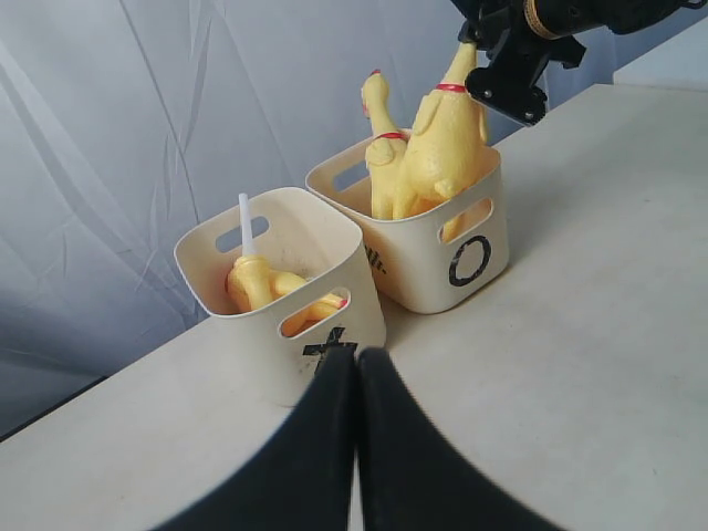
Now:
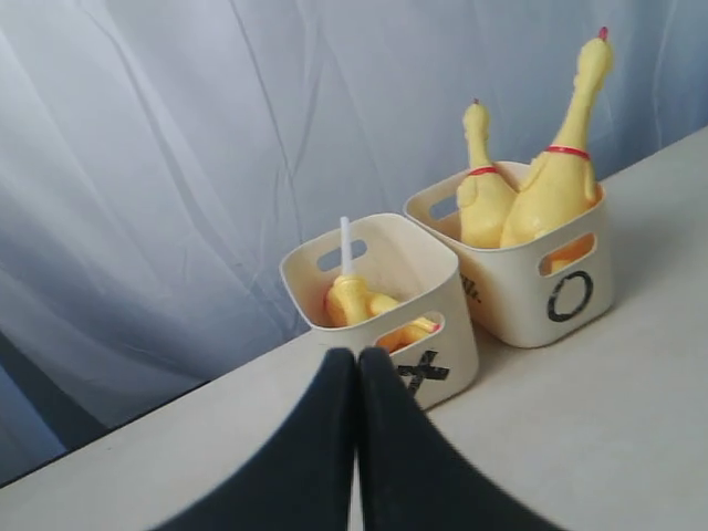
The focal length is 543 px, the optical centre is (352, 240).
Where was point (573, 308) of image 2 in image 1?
[473, 271]
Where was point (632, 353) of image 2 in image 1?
[529, 311]
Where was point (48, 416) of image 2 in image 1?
out of view
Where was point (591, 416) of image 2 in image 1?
[494, 376]
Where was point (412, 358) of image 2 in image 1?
[320, 337]
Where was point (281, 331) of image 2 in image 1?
[182, 317]
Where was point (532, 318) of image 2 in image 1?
[435, 284]
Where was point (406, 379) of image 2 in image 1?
[315, 358]
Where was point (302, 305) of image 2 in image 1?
[199, 292]
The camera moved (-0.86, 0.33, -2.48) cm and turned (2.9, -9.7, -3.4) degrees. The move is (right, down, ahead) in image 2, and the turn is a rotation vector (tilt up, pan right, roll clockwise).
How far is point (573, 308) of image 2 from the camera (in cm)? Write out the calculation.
Same point in image 1: (473, 271)
Lens distortion: small
Corrected for the turn = (473, 271) rotated by (-2.9, 9.7, 3.4) degrees = (572, 312)
Disparity in y = 312 - 308 = 4 px, too small to triangulate
Estimated depth ~ 61.9 cm
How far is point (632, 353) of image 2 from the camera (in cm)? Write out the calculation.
Same point in image 1: (529, 311)
Lens distortion: small
Corrected for the turn = (529, 311) rotated by (-2.9, 9.7, 3.4) degrees = (634, 360)
Disparity in y = 360 - 353 = 7 px, too small to triangulate
Estimated depth ~ 58.6 cm
